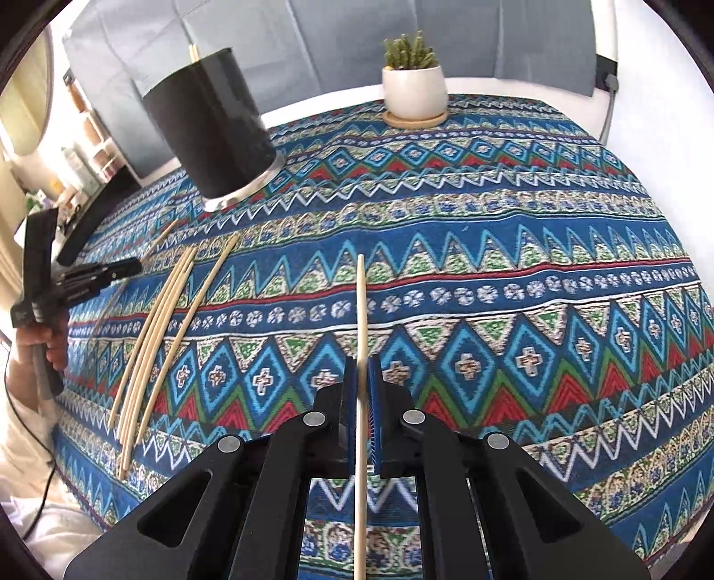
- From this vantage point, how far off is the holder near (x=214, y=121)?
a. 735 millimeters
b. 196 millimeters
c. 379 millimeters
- b
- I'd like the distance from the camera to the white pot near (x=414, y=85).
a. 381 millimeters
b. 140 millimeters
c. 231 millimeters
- c
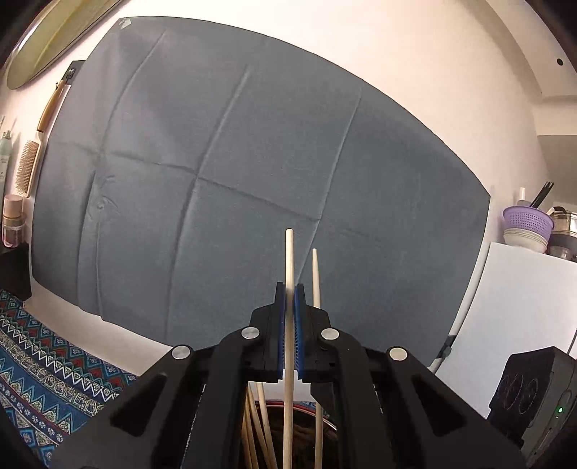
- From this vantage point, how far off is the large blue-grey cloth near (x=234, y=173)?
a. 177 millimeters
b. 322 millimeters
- b
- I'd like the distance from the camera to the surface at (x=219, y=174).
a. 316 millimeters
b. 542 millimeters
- a
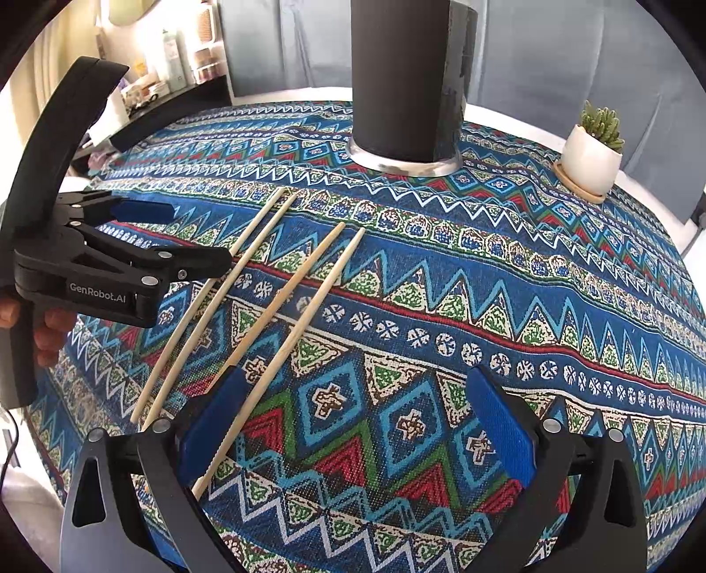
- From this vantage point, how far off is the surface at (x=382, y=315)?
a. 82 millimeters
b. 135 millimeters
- b
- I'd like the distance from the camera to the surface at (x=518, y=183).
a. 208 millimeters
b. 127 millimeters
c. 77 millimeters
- a
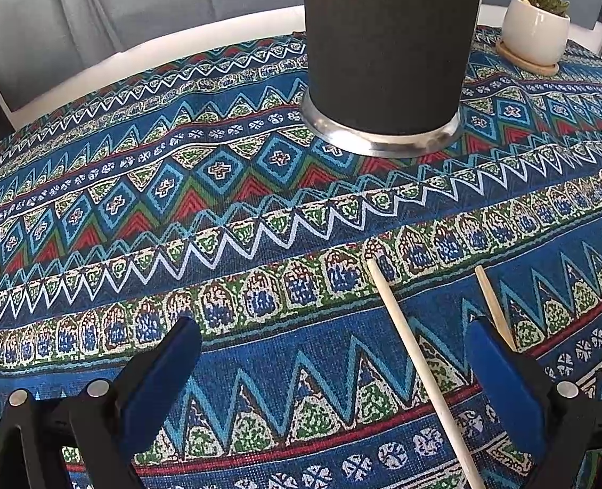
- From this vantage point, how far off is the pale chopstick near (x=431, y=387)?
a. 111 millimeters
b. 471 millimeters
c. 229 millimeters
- a
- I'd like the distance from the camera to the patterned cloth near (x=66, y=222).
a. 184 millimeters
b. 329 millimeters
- a
